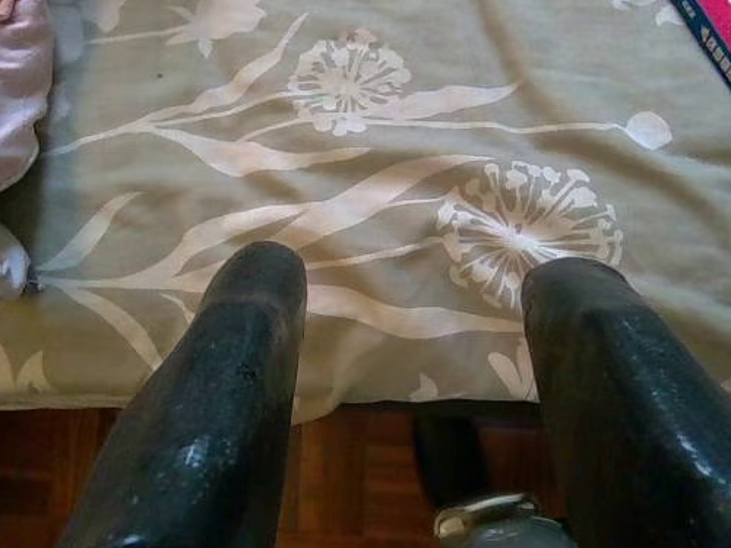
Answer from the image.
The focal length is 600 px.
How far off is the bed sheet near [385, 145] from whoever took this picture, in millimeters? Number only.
275
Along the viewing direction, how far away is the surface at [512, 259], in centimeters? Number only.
26.5
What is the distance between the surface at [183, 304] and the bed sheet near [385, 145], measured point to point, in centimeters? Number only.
12.2
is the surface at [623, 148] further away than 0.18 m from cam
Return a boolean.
true
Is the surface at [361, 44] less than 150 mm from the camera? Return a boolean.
false
